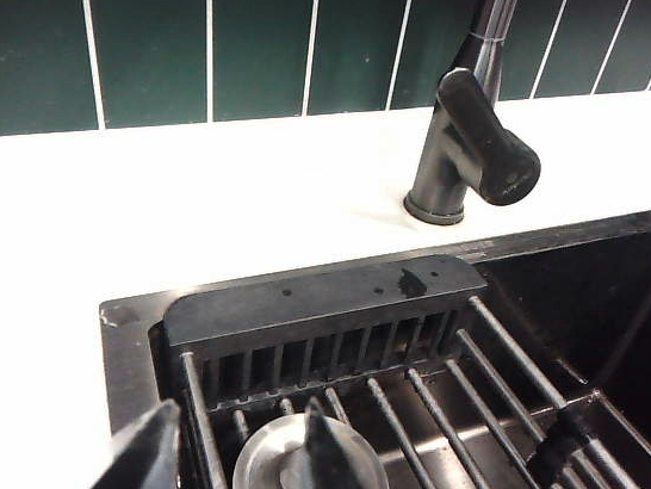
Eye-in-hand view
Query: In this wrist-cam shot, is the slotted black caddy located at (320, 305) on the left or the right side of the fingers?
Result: right
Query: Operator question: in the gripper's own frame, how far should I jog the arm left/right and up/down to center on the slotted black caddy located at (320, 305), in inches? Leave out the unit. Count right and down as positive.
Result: 0.9, 5.3
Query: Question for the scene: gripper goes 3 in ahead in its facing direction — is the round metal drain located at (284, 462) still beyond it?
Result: yes
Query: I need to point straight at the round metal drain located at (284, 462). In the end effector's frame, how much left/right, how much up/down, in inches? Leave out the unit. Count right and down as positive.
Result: 0.1, 7.7
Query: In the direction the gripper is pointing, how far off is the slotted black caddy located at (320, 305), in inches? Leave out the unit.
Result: 7.7
